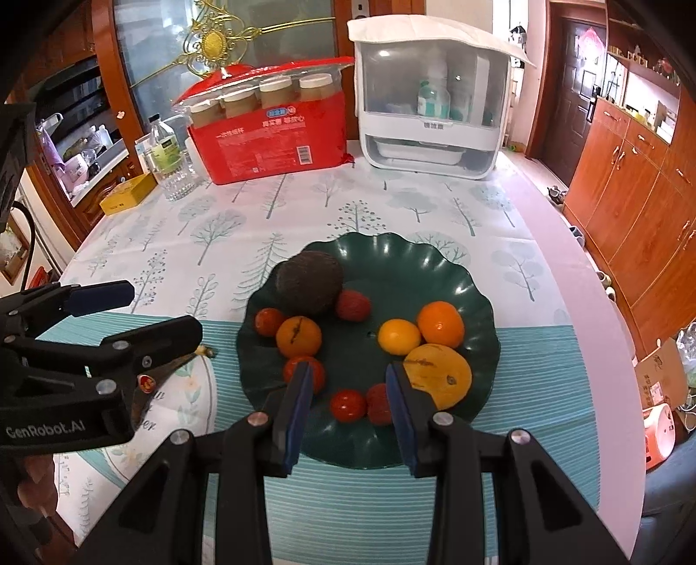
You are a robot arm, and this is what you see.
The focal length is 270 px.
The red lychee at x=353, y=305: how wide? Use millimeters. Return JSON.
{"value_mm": 31}
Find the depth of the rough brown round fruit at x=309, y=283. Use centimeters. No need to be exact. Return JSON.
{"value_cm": 23}
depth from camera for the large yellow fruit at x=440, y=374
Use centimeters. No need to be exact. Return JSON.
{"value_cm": 17}
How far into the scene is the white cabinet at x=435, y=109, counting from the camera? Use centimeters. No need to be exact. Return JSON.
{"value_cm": 33}
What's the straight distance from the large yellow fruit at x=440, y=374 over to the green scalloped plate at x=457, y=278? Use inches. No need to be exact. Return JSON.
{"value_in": 5}
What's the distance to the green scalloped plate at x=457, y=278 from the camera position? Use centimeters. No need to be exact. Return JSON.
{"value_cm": 26}
